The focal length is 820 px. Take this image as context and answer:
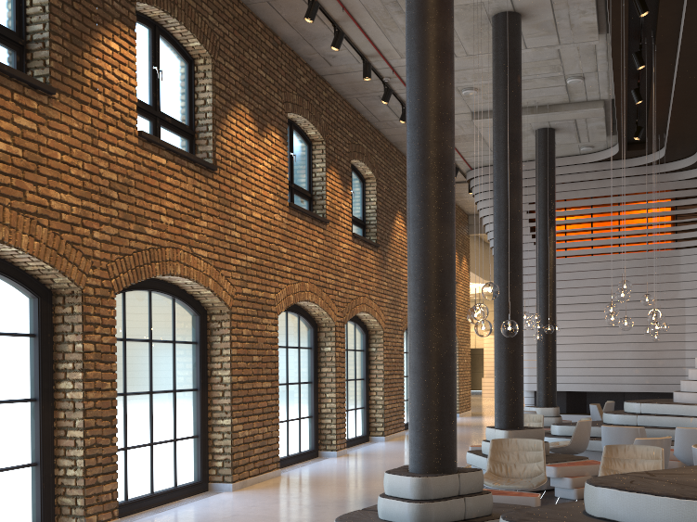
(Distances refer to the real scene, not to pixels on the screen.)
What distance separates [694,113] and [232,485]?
32.8ft

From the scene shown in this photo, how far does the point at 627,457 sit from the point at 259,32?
7306 mm

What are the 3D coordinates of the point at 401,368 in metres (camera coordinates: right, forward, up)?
(1.14, 17.45, -2.31)

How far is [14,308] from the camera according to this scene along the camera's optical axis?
709 centimetres

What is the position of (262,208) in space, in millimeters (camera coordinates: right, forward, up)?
(-1146, 11154, 688)

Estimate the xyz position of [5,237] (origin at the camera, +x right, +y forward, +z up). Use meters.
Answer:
(-2.66, 6.53, 0.17)

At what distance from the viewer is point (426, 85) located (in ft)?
21.0

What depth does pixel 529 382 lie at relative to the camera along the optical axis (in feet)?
61.8

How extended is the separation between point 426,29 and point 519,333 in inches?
196

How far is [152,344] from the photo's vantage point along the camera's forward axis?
29.7 ft

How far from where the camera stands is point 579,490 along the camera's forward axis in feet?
29.2

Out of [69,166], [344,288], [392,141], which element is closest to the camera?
[69,166]

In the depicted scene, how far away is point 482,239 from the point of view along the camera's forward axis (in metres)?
30.5

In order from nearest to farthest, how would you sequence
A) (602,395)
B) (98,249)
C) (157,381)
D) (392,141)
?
(98,249), (157,381), (392,141), (602,395)

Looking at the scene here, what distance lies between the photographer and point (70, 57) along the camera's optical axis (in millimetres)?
7537

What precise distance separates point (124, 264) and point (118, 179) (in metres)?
0.81

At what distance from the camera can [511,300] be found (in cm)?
1036

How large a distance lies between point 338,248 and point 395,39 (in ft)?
11.6

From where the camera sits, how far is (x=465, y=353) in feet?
80.3

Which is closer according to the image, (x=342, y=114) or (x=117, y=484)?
(x=117, y=484)

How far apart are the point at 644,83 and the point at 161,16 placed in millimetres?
8137

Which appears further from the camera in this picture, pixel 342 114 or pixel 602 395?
pixel 602 395
